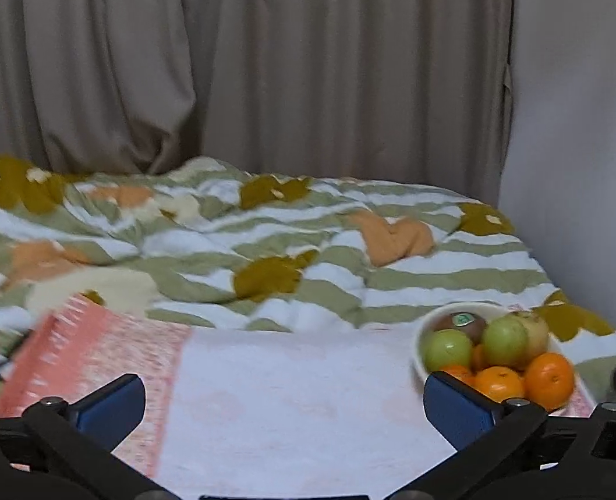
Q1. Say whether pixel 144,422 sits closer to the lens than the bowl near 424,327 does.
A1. Yep

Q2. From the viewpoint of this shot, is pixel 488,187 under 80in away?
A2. Yep

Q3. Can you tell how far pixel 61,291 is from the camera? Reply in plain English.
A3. About 31.2in from the camera.

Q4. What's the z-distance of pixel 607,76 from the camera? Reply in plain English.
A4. That's 34.0in.

